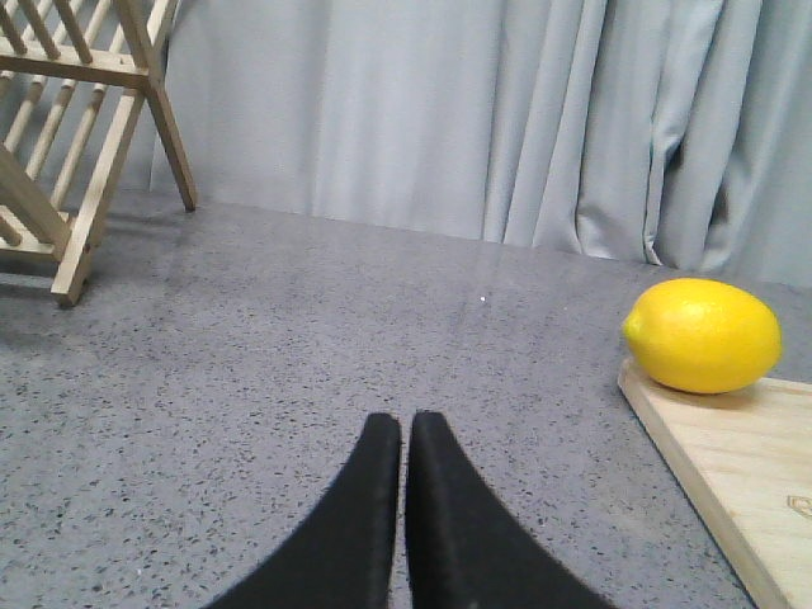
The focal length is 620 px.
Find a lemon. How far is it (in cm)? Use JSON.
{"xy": [700, 335], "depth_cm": 33.3}
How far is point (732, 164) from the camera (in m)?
0.693
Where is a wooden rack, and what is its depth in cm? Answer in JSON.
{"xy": [85, 119], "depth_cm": 47.3}
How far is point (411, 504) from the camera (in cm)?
10.3
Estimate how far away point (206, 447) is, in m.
0.285
